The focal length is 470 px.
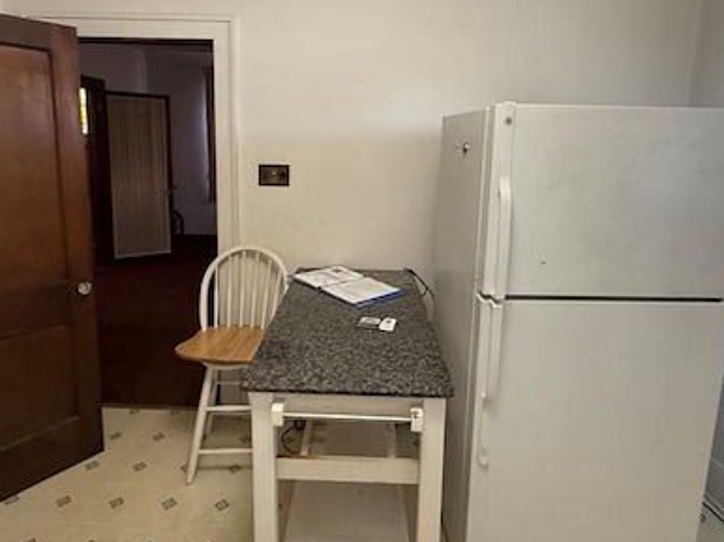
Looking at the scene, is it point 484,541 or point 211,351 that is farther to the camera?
point 211,351

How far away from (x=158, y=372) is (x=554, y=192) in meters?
2.67

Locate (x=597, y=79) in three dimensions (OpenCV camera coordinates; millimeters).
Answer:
(1120, -925, 2181)

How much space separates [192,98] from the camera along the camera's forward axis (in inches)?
231

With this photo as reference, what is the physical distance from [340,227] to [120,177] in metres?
3.88

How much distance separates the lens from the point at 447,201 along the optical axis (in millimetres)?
1847

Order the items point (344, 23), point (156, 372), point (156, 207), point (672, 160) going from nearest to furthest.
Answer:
point (672, 160) < point (344, 23) < point (156, 372) < point (156, 207)

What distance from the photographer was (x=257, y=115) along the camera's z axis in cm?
219

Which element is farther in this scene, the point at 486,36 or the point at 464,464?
the point at 486,36

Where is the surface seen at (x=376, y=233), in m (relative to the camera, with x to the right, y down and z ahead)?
(0.07, -0.21, 2.37)

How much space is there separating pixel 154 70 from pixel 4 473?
492 cm

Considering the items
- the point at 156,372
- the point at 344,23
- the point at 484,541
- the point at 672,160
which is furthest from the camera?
the point at 156,372

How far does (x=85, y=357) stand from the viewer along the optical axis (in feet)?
7.05

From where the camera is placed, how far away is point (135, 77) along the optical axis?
526cm

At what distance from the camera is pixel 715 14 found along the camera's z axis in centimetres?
202

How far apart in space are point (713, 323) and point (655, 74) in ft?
4.49

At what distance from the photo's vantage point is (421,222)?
92.7 inches

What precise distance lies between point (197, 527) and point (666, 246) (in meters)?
1.92

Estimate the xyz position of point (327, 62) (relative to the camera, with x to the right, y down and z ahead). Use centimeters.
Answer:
(-17, -100, 213)

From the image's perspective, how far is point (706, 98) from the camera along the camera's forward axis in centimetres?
212

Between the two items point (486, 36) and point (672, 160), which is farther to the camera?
point (486, 36)

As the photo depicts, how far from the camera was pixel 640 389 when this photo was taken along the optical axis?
4.91 ft

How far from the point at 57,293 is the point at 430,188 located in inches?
68.6
